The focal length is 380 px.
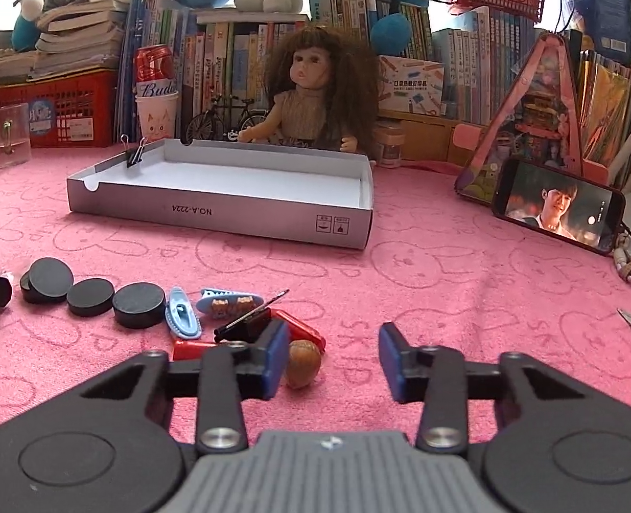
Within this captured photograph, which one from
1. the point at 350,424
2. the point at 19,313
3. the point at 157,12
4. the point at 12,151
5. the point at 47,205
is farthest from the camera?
the point at 157,12

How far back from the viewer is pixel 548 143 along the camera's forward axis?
1.357 ft

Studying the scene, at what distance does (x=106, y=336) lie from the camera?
0.622 ft

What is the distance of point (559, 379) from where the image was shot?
7.0 cm

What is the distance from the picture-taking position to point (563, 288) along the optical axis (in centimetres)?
28.2

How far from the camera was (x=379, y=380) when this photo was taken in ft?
0.61

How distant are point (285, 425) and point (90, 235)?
24.9cm

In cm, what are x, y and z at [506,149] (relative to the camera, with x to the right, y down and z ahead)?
(24.8, -13.8, 43.9)

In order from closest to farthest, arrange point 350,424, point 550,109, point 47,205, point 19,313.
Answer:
point 350,424 < point 19,313 < point 47,205 < point 550,109

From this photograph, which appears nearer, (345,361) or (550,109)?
(345,361)

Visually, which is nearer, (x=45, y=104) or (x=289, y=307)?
(x=289, y=307)

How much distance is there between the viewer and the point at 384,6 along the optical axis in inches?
23.22

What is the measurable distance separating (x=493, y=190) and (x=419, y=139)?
8.28 inches

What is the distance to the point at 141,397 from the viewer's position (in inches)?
2.68

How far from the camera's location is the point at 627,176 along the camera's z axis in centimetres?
54.0

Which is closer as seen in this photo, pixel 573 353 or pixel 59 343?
pixel 59 343

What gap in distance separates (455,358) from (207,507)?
0.07 meters

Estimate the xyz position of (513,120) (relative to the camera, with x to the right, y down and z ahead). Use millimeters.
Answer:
(255, -173, 422)

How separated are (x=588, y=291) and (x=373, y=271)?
204 millimetres

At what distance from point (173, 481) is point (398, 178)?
552 mm

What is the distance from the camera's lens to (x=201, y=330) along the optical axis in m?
0.20

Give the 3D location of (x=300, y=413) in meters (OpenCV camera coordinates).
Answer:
(-0.008, 0.072, 0.164)

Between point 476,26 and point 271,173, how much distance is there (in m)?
0.46
